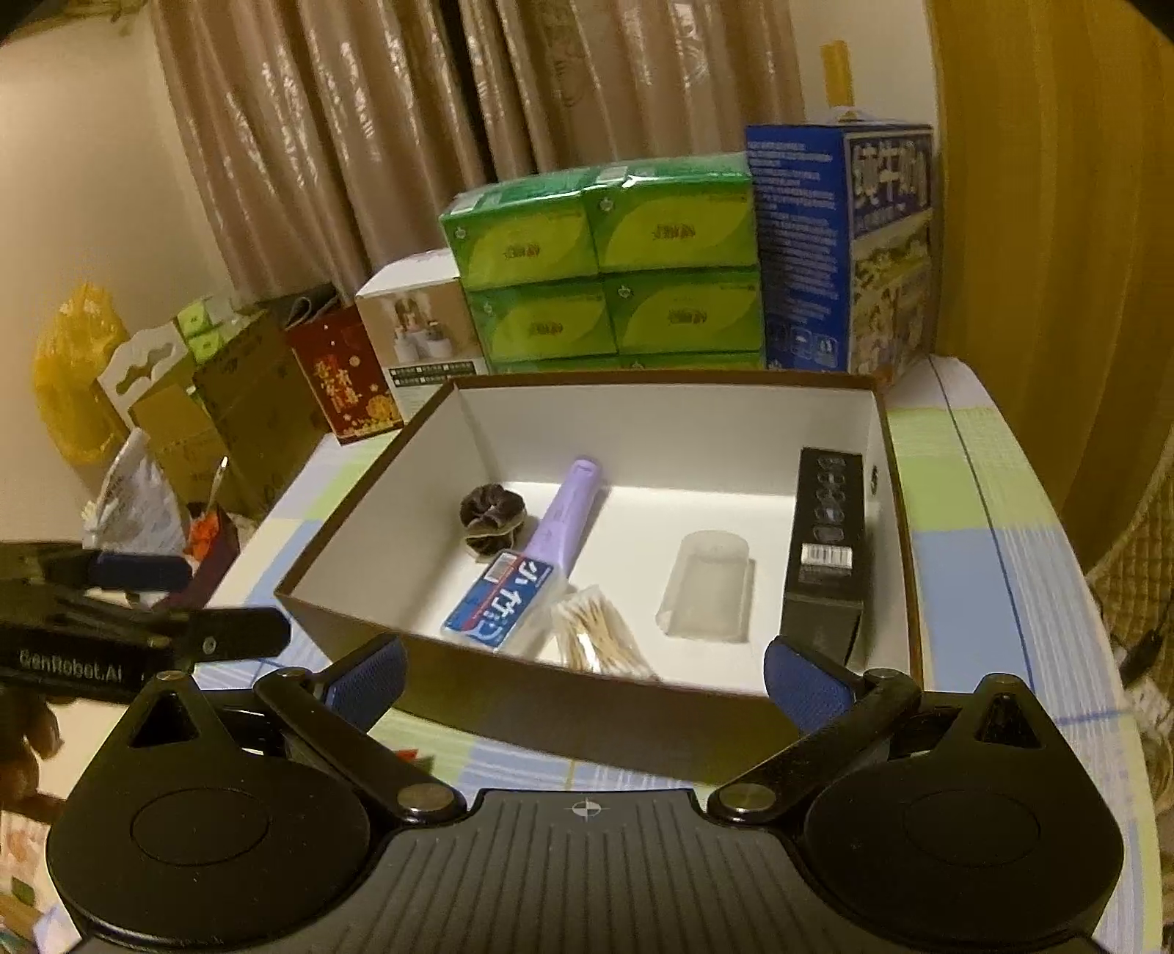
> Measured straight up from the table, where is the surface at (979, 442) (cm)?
Approx. 0.0 cm.
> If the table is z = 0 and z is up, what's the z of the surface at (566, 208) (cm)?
Approx. 22.1 cm.
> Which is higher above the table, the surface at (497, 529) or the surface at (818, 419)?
The surface at (818, 419).
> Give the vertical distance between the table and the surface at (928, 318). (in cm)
Approx. 4.8 cm.
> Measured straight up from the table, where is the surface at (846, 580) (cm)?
Approx. 8.0 cm.
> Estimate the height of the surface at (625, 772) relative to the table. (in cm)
Approx. 0.0 cm.
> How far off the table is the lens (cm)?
Approx. 30.8 cm.
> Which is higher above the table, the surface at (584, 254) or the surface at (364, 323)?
The surface at (584, 254).
